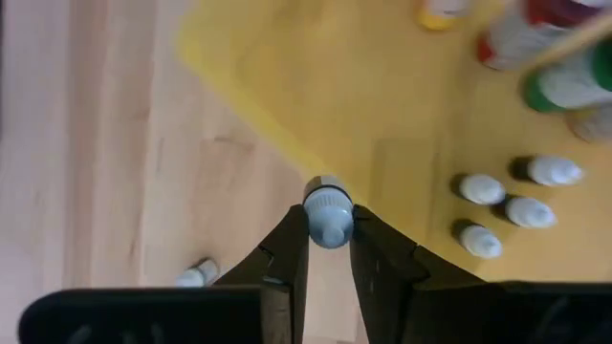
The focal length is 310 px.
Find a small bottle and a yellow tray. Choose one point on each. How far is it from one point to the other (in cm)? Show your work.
Small bottle: at (551, 171), depth ≈ 17.4 cm
Yellow tray: at (366, 92), depth ≈ 22.6 cm
Difference in the image plane ≈ 11.0 cm
Depth difference = 22.6 - 17.4 = 5.2 cm
Total distance = √(difference in the image plane² + depth difference²) = √(11.0² + 5.2²) = 12.2 cm
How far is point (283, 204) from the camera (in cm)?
23.6
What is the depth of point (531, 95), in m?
0.20
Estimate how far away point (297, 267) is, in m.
0.07
